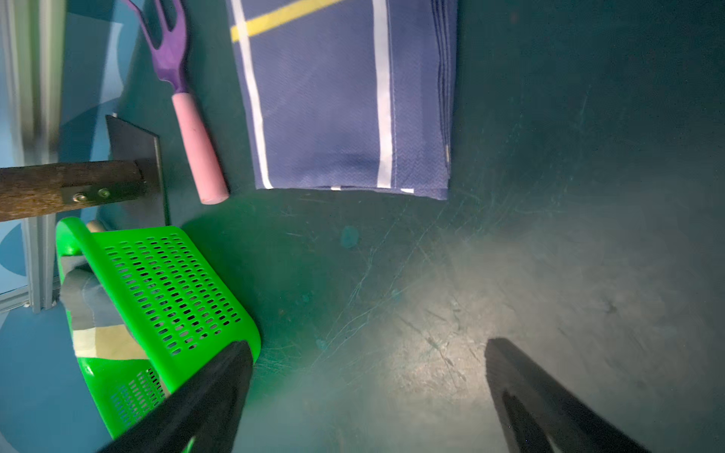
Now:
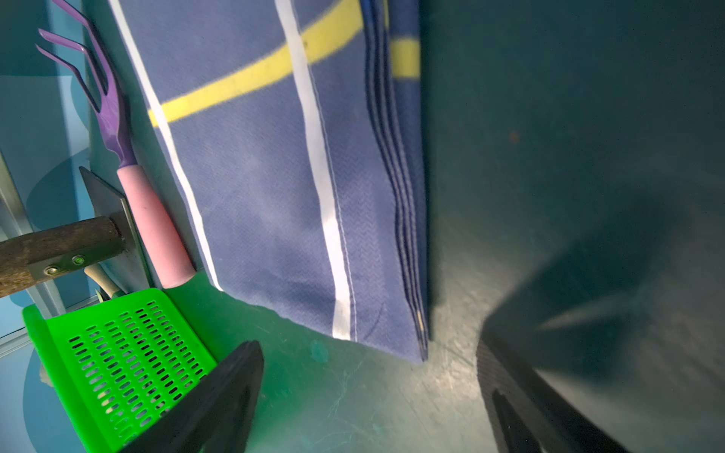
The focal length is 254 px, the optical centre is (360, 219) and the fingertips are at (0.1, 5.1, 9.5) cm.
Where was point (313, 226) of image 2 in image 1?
[368, 104]
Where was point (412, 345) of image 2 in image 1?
[440, 172]
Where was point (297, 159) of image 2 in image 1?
[364, 49]
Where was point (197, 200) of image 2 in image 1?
[261, 104]
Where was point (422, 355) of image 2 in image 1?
[446, 182]
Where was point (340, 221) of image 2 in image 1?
[393, 92]
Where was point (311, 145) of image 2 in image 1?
[377, 35]
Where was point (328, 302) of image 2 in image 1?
[374, 163]
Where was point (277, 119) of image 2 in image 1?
[350, 21]
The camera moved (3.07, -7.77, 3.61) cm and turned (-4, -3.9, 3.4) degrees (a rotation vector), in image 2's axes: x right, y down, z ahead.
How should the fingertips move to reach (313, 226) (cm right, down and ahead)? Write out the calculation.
Match in image 1: (368, 104)
Lens distortion: small, but non-square pixels can throw off triangulation
Depth ≈ 10.9 cm
Right of the camera = (x − centre x) × depth ÷ focal length = (313 − 360) × 10.9 ÷ 254 = -2.0 cm
Down from the camera = (y − centre y) × depth ÷ focal length = (226 − 219) × 10.9 ÷ 254 = 0.3 cm
From the fingertips = (right, down, depth) − fingertips = (-2.0, 0.3, 10.9) − (0.1, 5.1, 9.5) = (-2.1, -4.8, 1.4) cm
If I closed now, would that point be between the fingertips? no
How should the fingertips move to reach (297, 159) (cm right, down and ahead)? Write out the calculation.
Match in image 1: (364, 49)
Lens distortion: small, but non-square pixels can throw off triangulation
Depth ≈ 10.1 cm
Right of the camera ≈ -2.5 cm
Down from the camera ≈ -2.2 cm
From the fingertips = (right, down, depth) − fingertips = (-2.5, -2.2, 10.1) − (0.1, 5.1, 9.5) = (-2.6, -7.3, 0.6) cm
If I closed now, would that point be between the fingertips? no
